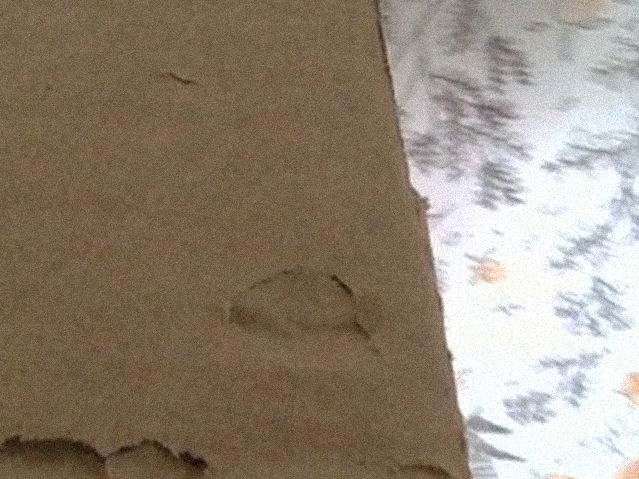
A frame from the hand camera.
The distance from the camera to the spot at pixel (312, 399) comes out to 7 cm.
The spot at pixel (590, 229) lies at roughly 27 cm from the camera.
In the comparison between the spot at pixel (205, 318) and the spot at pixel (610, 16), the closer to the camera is the spot at pixel (205, 318).
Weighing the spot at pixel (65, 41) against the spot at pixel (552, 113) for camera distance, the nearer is the spot at pixel (65, 41).
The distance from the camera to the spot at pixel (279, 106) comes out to 9 cm.
